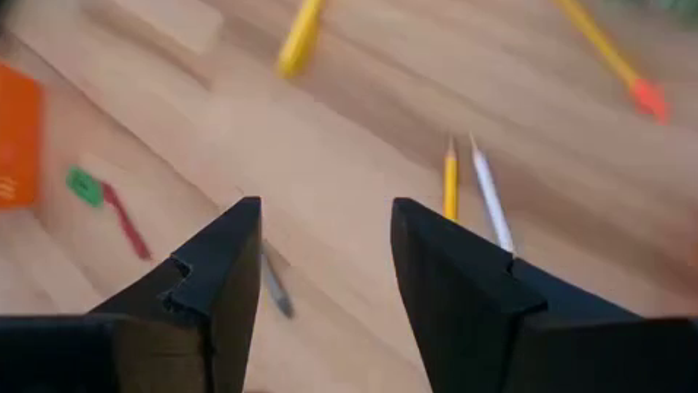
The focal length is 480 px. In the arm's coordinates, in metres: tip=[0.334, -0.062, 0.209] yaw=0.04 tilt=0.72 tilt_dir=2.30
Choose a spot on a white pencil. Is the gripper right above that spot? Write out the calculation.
White pencil: at (486, 184)
Going straight down, the gripper lands at: (473, 216)
Gap right in the image ≈ 0.010 m
Gap up in the image ≈ 0.020 m
Image right, in the arm's axes = (cos(yaw), sin(yaw)) = (cos(0.04), sin(0.04)) = (0.999, 0.040)
Image up, in the arm's axes = (-sin(yaw), cos(yaw)) = (-0.040, 0.999)
Move = gap right × image right + gap up × image up = 0.010 × (0.999, 0.040) + 0.020 × (-0.040, 0.999) = (0.009, 0.020) m
New position = tip + move = (0.334, -0.062) + (0.009, 0.020) = (0.343, -0.042) m
Distance to move = √(0.009² + 0.020²) = 0.022 m
Lined up (within 0.02 m)? 0.022 ≥ 0.02, so no
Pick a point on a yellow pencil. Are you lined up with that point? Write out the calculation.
Yellow pencil: at (298, 43)
Going straight down, the gripper lands at: (473, 216)
Gap right in the image ≈ -0.113 m
Gap up in the image ≈ 0.129 m
Image right, in the arm's axes = (cos(yaw), sin(yaw)) = (cos(0.04), sin(0.04)) = (0.999, 0.040)
Image up, in the arm's axes = (-sin(yaw), cos(yaw)) = (-0.040, 0.999)
Move = gap right × image right + gap up × image up = -0.113 × (0.999, 0.040) + 0.129 × (-0.040, 0.999) = (-0.118, 0.124) m
New position = tip + move = (0.334, -0.062) + (-0.118, 0.124) = (0.216, 0.062) m
Distance to move = √((-0.118)² + 0.124²) = 0.171 m
Lined up (within 0.02 m)? 0.171 ≥ 0.02, so no
